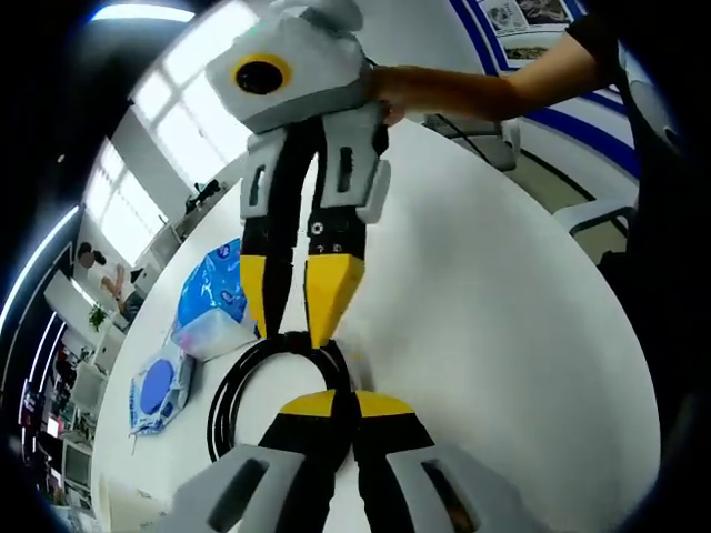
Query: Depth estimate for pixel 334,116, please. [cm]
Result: 10.8
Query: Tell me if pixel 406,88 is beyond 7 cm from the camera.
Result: yes
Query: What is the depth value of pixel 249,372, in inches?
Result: 7.3
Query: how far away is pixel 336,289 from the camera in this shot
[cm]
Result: 11.0
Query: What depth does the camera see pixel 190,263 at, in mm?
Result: 572
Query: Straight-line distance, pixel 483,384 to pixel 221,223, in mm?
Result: 805
